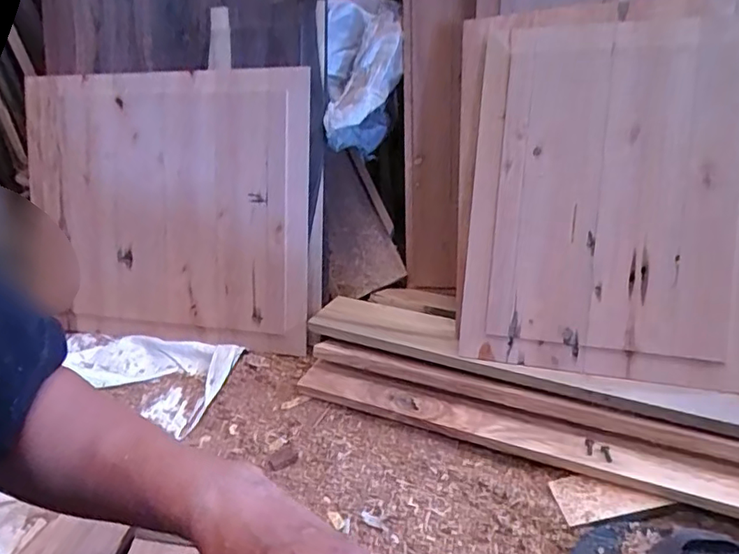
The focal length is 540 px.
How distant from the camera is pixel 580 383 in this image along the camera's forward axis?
816 mm

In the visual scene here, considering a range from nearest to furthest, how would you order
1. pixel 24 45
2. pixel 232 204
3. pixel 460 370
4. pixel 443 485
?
pixel 443 485, pixel 460 370, pixel 232 204, pixel 24 45

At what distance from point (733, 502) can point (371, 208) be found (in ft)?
2.720

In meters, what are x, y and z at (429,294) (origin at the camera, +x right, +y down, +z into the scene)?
(0.126, 0.038, 1.146)

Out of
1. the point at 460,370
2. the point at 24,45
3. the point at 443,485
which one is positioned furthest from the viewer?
the point at 24,45

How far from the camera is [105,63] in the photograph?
119.4cm

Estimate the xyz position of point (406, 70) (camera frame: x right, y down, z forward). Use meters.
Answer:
(0.076, -0.428, 1.120)

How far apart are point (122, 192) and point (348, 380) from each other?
0.616m

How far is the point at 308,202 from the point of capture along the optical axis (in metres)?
1.035

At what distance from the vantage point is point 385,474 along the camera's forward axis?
2.729ft

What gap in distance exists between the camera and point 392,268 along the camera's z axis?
1.186 m

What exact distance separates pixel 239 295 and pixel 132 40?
60.4cm

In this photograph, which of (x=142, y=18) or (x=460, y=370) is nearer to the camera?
(x=460, y=370)

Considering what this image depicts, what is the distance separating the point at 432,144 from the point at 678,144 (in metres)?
0.440

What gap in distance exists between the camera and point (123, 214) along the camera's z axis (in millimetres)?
1130

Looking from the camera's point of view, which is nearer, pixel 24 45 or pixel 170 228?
pixel 170 228

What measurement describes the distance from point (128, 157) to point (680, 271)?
3.392 ft

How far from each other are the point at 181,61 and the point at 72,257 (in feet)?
1.593

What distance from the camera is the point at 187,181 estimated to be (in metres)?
1.068

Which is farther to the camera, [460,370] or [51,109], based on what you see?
[51,109]

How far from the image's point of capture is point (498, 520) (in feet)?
2.451

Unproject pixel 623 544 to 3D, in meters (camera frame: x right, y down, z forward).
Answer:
(0.323, 0.341, 0.691)

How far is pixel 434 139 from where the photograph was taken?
1.093 meters
